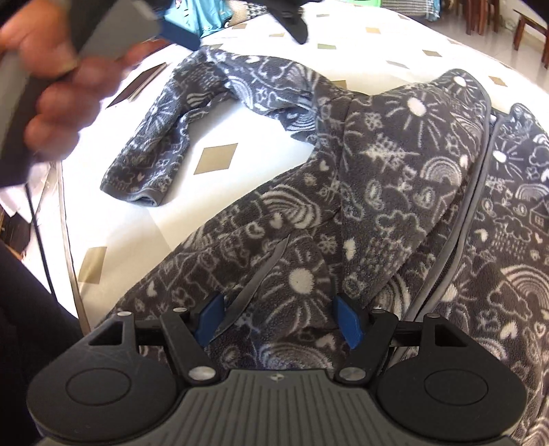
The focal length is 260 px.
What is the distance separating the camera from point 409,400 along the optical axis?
43mm

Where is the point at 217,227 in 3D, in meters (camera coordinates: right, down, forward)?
(-0.041, -0.007, 0.173)

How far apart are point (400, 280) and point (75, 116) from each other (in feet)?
0.642

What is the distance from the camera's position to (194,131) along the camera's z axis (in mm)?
295

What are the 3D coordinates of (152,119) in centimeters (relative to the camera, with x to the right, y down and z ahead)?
(-14.5, -14.0, 25.2)

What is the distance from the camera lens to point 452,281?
139 millimetres

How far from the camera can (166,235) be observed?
22.8 centimetres

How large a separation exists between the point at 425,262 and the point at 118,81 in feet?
0.677

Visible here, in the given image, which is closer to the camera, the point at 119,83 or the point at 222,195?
the point at 119,83

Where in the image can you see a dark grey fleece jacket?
(395, 192)

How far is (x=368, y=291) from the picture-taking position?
0.138 m

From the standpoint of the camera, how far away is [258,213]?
0.171 m

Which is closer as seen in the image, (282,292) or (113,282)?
(282,292)

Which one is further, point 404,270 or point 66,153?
point 404,270

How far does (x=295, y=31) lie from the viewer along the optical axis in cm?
12.5

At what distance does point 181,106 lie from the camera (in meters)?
0.253

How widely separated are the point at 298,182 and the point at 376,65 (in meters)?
0.319
